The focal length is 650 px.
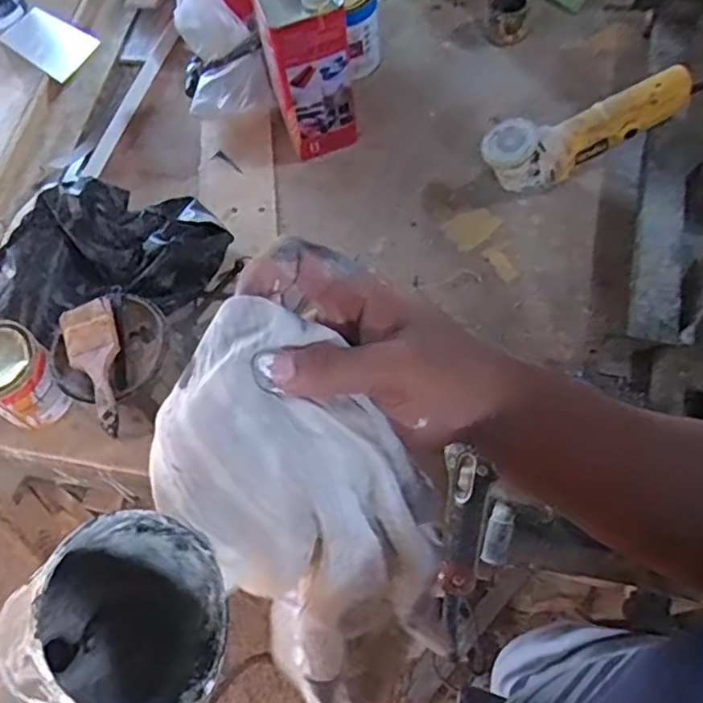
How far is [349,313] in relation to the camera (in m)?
0.319

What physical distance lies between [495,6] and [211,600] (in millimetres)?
1083

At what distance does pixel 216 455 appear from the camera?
0.275m

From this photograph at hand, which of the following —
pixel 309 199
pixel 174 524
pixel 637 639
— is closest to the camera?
pixel 174 524

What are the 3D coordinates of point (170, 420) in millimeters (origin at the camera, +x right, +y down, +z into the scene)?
(-83, 31, 289)

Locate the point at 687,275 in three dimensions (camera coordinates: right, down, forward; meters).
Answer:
(0.429, -0.096, 0.860)

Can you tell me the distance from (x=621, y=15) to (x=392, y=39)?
15.03 inches

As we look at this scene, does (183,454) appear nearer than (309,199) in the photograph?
Yes

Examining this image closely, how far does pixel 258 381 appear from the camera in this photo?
294mm

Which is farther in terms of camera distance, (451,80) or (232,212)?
(451,80)

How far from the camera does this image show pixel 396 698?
4.416 ft

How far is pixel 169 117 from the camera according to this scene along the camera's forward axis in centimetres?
109.2

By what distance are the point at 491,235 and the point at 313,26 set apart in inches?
14.57

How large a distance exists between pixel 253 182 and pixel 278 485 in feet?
2.734

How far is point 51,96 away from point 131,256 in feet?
1.254

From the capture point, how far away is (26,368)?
79.4cm

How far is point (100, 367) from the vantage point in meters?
0.749

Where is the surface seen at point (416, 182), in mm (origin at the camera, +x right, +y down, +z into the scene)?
(95, -252, 986)

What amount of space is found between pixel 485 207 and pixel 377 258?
173 millimetres

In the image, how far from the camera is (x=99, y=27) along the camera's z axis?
1.175 m

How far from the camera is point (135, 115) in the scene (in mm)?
1124

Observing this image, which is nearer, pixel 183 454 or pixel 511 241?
pixel 183 454

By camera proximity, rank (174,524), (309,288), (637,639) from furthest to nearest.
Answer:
(637,639), (309,288), (174,524)
